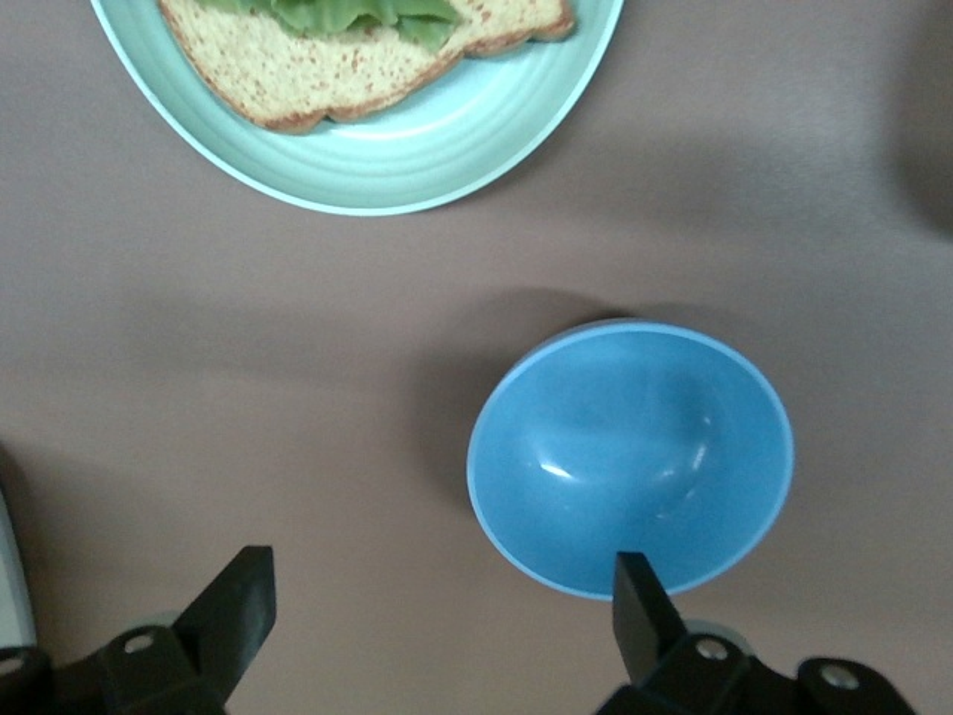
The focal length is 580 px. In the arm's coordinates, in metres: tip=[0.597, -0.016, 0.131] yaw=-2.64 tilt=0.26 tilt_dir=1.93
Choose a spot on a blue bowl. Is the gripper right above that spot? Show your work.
Blue bowl: pixel (633, 435)
Where the gripper would land: (470, 395)
Error right in the picture: about 0.082 m
Error up in the picture: about -0.019 m
Picture right, in the arm's axes = (cos(yaw), sin(yaw)) = (cos(-2.64), sin(-2.64)) = (-0.877, -0.481)
Picture up, in the arm's axes = (-sin(yaw), cos(yaw)) = (0.481, -0.877)
Move = error right * picture right + error up * picture up = 0.082 * (-0.877, -0.481) + (-0.019) * (0.481, -0.877) = (-0.081, -0.023) m
New position = tip + move = (0.597, -0.016) + (-0.081, -0.023) = (0.516, -0.039) m
Distance to move = sqrt((-0.081)^2 + (-0.023)^2) = 0.084 m
Lined up (within 0.02 m)? 0.084 >= 0.02, so no
